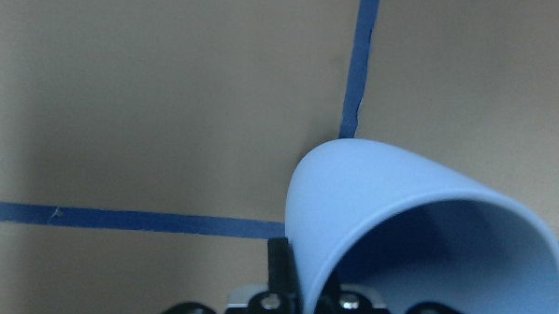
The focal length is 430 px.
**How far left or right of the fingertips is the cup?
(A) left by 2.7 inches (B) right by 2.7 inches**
(B) right by 2.7 inches

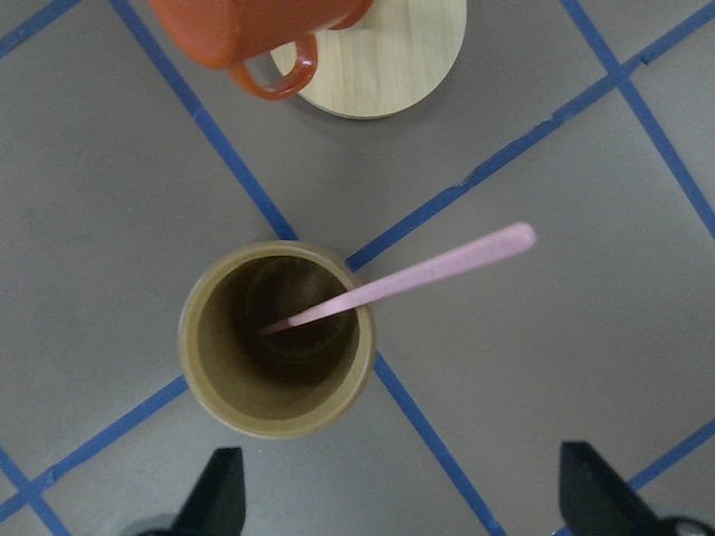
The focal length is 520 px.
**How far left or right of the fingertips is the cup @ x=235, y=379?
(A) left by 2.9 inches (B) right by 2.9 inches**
(A) left by 2.9 inches

